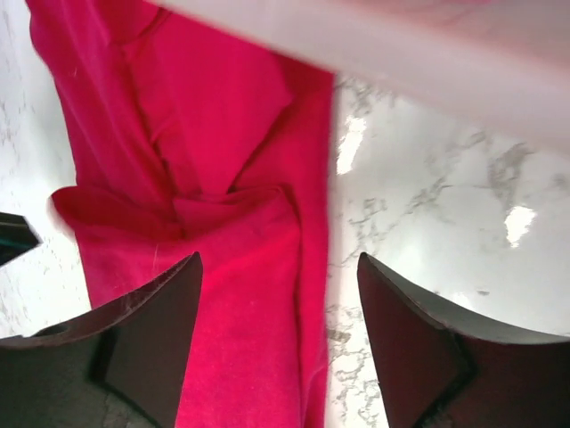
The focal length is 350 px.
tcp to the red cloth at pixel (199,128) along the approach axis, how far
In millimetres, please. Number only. 89
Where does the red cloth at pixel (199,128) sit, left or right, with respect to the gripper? left
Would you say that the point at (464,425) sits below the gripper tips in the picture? yes
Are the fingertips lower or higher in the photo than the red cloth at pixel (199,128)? lower
